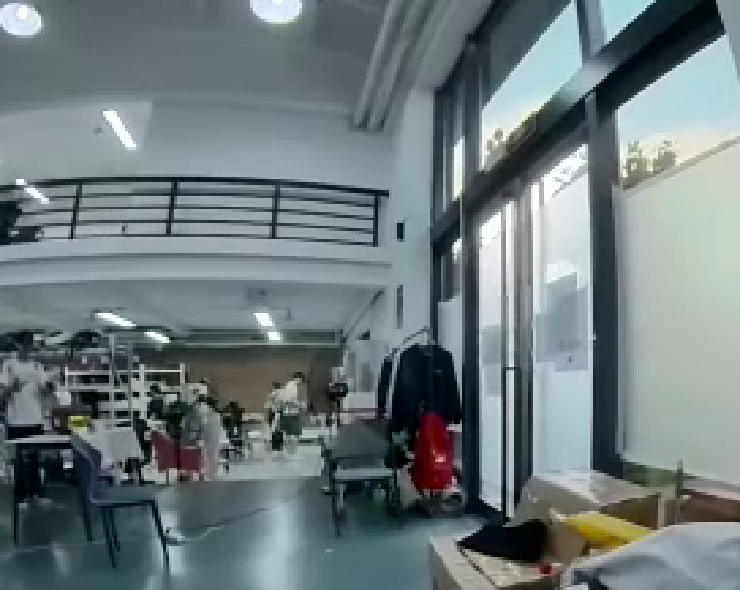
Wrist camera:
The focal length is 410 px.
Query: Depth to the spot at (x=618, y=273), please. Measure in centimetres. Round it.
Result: About 168cm
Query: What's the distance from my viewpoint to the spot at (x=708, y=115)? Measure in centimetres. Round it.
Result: About 126cm
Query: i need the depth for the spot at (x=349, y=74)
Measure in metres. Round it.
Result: About 5.90m
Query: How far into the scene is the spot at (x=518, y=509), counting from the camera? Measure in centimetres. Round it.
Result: About 137cm
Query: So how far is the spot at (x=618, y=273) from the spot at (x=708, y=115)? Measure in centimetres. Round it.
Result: About 78cm
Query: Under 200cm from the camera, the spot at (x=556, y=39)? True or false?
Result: False
